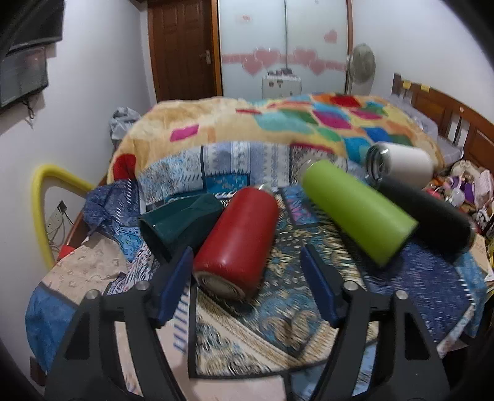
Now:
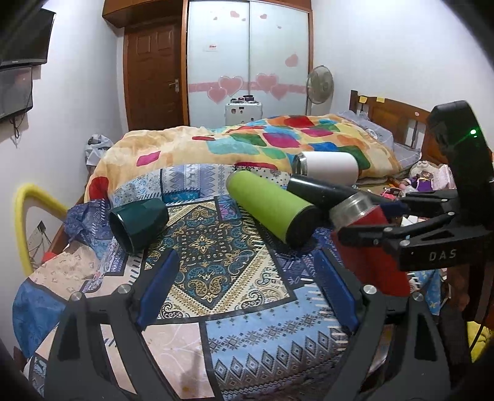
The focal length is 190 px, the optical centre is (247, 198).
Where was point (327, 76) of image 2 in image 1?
[369, 55]
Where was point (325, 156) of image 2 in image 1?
[403, 152]
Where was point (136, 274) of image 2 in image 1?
[185, 306]
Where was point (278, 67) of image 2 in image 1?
[316, 42]
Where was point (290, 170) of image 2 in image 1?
[345, 155]
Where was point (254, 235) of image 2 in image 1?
[340, 249]
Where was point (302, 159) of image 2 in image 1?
[382, 152]
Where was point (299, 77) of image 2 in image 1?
[339, 54]
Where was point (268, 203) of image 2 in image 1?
[368, 214]
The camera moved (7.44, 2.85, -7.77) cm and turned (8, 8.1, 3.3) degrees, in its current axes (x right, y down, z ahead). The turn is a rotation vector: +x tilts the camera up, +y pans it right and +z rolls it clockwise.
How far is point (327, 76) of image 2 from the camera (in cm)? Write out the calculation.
Same point in image 1: (369, 55)
Lens distortion: too large to triangulate
Depth ~ 150.1 cm
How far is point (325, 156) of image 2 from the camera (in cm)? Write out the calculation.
Same point in image 1: (403, 152)
Lens distortion: too large to triangulate
Depth ~ 36.0 cm
